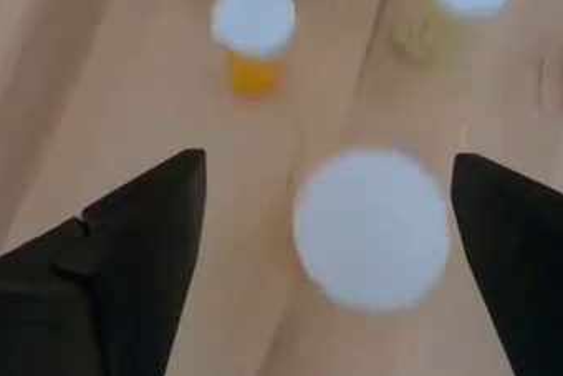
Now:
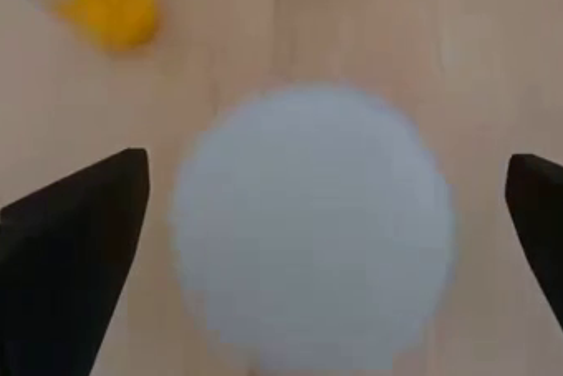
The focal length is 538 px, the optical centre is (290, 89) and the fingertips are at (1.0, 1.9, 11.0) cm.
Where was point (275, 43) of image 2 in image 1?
[348, 117]
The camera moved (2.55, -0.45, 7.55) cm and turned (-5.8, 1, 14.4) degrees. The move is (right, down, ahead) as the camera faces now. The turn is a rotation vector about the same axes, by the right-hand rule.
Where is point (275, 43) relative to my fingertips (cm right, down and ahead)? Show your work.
Match in image 1: (348, 117)
Lens distortion: small
Corrected for the turn = (348, 117) rotated by (5.8, -1, -14.4) degrees = (337, 49)
Parallax in x = 337 − 275 = 62 px
Pixels from centre = 337 − 290 = 47 px
Depth = (focal length × move right − pixels from centre × move ahead) ÷ parallax = (538 × 2.55 − 47 × 7.55) ÷ 62 = (1371.9 − 354.85) ÷ 62 = 1017.05 ÷ 62 = 16.4 cm
Right of the camera = (x − centre x) × depth ÷ focal length = (275 − 290) × 16.4 ÷ 538 = -0.5 cm
Down from the camera = (y − centre y) × depth ÷ focal length = (43 − 89) × 16.4 ÷ 538 = -1.4 cm
Offset = (right, down, depth) − fingertips = (-0.5, -1.4, 16.4) − (1.0, 1.9, 11.0) = (-1.5, -3.3, 5.4) cm
If I closed now, would that point be between the fingertips? no
